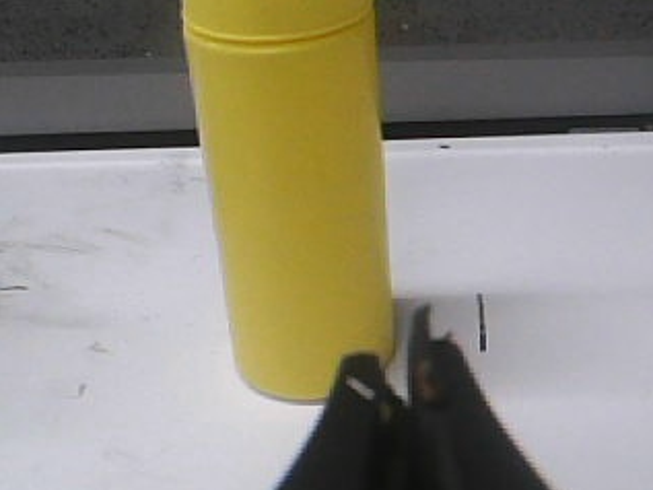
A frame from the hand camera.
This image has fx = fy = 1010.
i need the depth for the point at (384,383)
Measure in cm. about 10.4 cm
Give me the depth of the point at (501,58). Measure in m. about 0.531 m
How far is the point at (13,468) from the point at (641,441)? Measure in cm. about 21.7 cm
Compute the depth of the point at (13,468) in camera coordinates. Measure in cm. about 36.9 cm
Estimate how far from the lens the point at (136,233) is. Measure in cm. about 49.5 cm
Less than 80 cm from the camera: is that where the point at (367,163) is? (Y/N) Y
